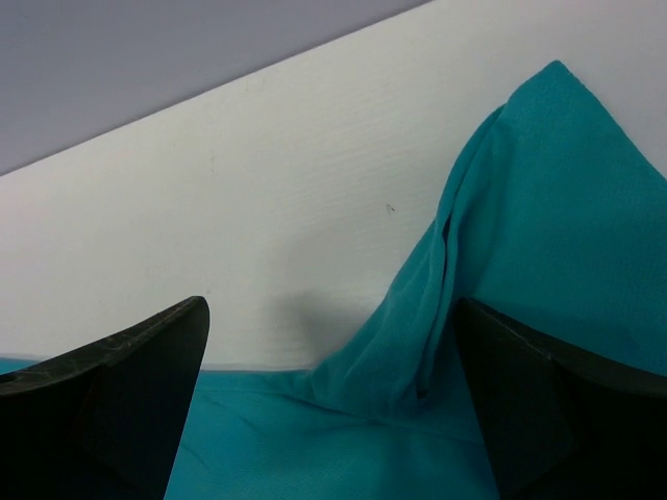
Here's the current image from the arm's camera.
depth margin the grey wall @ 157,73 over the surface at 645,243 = 0.080 meters
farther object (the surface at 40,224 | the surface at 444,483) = The surface at 40,224
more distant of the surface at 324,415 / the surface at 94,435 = The surface at 324,415
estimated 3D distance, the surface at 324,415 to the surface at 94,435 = 0.099 meters
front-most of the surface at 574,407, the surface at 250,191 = The surface at 574,407
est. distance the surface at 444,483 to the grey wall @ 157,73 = 0.226 meters
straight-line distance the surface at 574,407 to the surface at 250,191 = 0.161 meters
